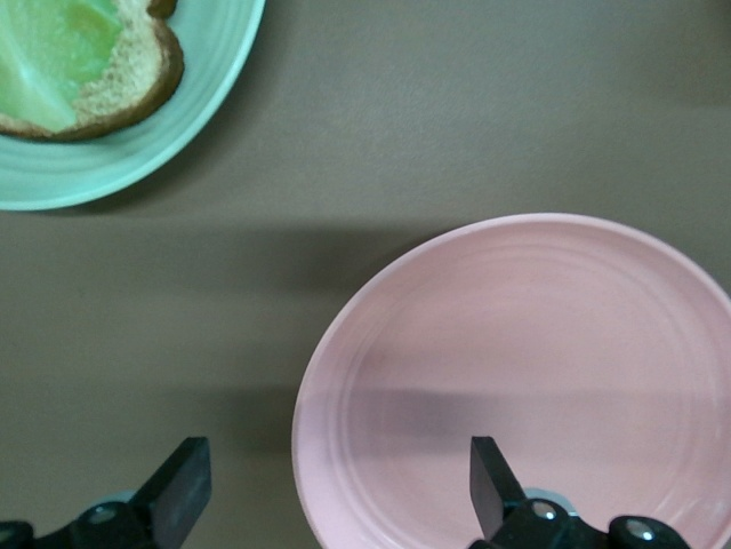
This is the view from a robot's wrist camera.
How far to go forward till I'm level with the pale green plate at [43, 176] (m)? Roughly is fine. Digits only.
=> 0.02
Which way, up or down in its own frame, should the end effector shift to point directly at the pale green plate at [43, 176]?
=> up
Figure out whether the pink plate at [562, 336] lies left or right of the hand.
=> right
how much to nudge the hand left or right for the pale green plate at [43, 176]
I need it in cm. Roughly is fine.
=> left 12
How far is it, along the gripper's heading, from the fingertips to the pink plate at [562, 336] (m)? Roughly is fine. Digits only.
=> 0.04
